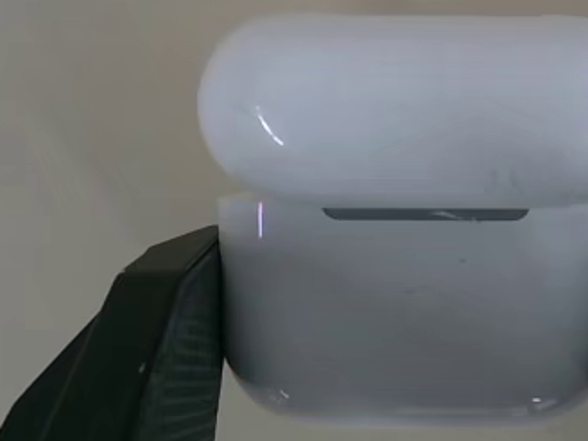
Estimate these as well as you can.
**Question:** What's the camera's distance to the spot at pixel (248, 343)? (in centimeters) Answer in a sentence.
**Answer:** The spot at pixel (248, 343) lies at roughly 9.0 cm from the camera.

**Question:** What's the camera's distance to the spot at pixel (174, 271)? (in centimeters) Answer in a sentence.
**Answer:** The spot at pixel (174, 271) lies at roughly 7.9 cm from the camera.

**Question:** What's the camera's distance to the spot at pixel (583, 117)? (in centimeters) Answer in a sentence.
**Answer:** The spot at pixel (583, 117) lies at roughly 7.0 cm from the camera.

